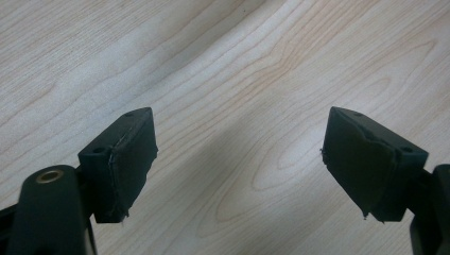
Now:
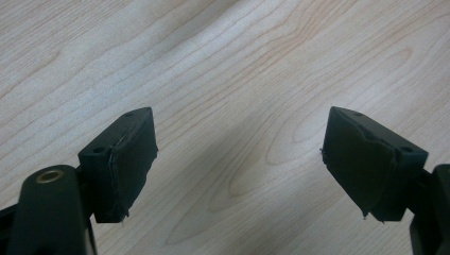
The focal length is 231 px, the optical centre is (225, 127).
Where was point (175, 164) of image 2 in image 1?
[164, 190]
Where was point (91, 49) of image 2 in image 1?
[85, 81]
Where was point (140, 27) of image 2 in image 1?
[132, 59]
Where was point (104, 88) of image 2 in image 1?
[97, 118]
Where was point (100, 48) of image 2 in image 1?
[93, 80]
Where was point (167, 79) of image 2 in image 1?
[157, 109]
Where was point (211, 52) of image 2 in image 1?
[199, 83]
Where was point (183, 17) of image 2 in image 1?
[172, 50]
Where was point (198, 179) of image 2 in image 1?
[187, 205]
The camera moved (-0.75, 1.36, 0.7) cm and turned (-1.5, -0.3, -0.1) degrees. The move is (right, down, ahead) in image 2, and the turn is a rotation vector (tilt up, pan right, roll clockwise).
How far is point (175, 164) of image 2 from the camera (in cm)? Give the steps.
Match in image 1: (164, 190)
Lens distortion: small
Corrected for the turn = (164, 190) rotated by (1.5, 0.3, 0.1) degrees = (166, 183)
Disparity in y = 183 - 164 = 19 px
Pixels from centre = 183 - 127 = 56 px
Depth = (focal length · move down - pixels from centre · move ahead) / disparity = (231 · 1.36 - 56 · 0.7) / 19 = (314.16 - 39.2) / 19 = 274.96 / 19 = 14.5 cm
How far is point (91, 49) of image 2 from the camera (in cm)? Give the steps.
Match in image 1: (85, 81)
Lens distortion: small
Corrected for the turn = (85, 81) rotated by (1.5, 0.3, 0.1) degrees = (86, 75)
Disparity in y = 75 - 49 = 26 px
Pixels from centre = 75 - 127 = -52 px
Depth = (focal length · move down - pixels from centre · move ahead) / disparity = (231 · 1.36 - (-52) · 0.7) / 26 = (314.16 - (-36.4)) / 26 = 350.56 / 26 = 13.5 cm
